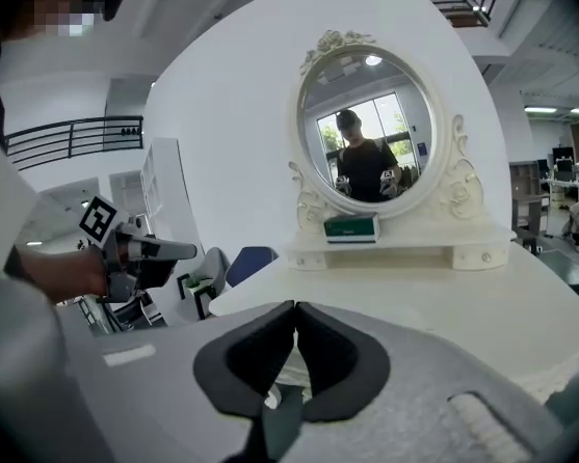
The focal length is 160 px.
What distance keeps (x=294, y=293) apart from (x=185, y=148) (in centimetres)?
149.7

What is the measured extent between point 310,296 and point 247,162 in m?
0.701

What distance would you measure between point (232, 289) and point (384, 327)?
0.584 meters

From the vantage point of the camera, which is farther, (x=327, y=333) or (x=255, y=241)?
(x=255, y=241)

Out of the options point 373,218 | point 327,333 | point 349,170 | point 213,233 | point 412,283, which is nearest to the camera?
point 327,333

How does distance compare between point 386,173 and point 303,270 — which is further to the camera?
point 303,270

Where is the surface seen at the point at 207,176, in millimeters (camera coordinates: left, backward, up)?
(603, -1042, 396)

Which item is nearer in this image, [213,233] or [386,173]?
[386,173]

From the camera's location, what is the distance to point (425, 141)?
342mm

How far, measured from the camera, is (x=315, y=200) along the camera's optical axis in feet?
1.939

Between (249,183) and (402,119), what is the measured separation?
719 mm

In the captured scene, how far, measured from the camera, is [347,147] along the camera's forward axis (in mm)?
491

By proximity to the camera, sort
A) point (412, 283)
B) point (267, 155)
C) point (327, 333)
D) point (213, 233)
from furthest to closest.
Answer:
1. point (213, 233)
2. point (267, 155)
3. point (412, 283)
4. point (327, 333)

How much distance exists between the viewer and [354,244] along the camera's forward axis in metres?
0.452

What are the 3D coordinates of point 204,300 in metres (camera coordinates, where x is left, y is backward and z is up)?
(0.574, -0.940, -0.466)

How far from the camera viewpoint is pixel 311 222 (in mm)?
624

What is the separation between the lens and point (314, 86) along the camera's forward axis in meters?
0.463

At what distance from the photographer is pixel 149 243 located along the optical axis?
0.618ft

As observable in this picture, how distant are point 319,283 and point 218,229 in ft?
3.054

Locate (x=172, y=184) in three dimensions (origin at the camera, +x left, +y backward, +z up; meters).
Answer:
(1.080, -1.220, 0.428)

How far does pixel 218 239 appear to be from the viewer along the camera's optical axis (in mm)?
1168

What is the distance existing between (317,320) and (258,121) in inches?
32.37

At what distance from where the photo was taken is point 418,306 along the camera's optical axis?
0.825ft
